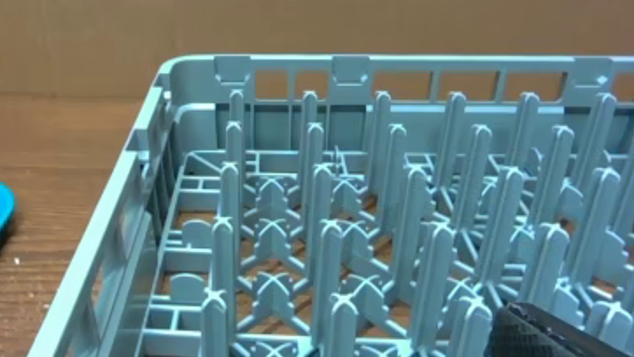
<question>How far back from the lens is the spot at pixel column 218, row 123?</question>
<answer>It's about 46.5 centimeters away.</answer>
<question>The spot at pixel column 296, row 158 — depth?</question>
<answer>Maybe 48.0 centimeters.</answer>
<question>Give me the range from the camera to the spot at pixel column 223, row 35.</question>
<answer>Somewhere near 58.6 centimeters.</answer>
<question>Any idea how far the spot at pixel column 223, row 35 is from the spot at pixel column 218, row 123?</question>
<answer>That's roughly 16.1 centimeters.</answer>
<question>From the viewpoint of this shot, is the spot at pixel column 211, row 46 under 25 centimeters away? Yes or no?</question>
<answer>no</answer>
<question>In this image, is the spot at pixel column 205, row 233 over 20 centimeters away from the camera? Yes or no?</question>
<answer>yes</answer>
